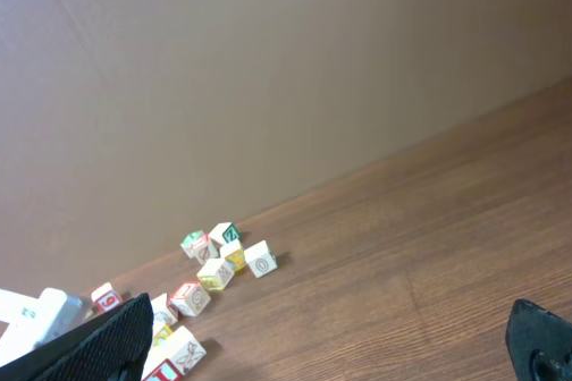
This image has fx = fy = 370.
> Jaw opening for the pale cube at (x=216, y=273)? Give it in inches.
roughly 1.7 in
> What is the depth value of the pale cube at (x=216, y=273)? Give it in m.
roughly 0.473 m
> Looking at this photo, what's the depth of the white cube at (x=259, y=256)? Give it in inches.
roughly 18.2 in
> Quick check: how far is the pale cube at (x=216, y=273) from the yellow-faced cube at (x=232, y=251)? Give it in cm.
roughly 3.7 cm
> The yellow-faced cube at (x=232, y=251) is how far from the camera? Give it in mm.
roughly 496 mm
